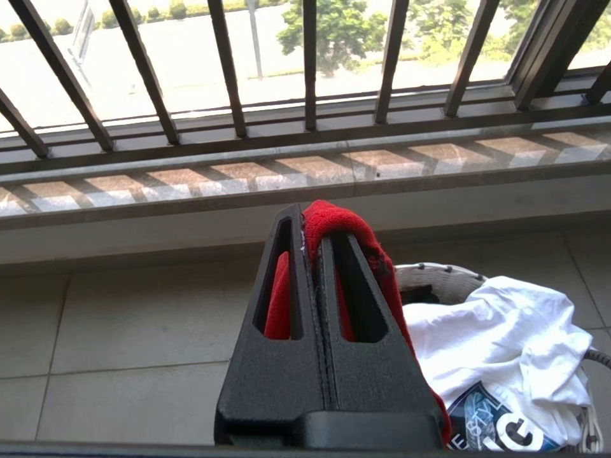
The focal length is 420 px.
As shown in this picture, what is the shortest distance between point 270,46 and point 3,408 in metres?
0.919

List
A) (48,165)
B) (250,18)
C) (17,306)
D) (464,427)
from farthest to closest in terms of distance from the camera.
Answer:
(17,306), (48,165), (250,18), (464,427)

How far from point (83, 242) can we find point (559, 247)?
1068mm

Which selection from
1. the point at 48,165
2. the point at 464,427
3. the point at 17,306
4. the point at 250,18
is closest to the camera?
the point at 464,427

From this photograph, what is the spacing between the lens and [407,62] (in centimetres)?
72.7

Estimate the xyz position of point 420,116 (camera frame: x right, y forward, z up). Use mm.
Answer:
(205, 774, 205)

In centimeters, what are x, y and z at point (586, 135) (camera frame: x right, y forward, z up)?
(51.7, 81.1, 17.4)

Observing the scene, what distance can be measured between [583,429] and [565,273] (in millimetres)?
549

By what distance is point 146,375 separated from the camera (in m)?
0.863

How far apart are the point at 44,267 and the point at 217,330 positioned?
0.453m

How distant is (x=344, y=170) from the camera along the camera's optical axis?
0.784 m

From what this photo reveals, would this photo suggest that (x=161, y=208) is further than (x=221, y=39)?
Yes

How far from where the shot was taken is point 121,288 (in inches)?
37.72

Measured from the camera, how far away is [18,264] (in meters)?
0.916

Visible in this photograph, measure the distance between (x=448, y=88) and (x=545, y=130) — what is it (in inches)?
7.86

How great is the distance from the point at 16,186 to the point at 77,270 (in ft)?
0.888

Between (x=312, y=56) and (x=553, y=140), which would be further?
(x=553, y=140)

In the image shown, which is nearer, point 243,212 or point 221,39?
point 221,39

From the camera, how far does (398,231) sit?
95.0 cm

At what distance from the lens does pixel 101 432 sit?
810mm

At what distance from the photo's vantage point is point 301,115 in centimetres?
76.2

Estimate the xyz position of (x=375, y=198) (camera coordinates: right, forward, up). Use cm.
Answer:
(13.3, 82.3, 5.9)

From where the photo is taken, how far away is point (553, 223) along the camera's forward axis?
990 mm
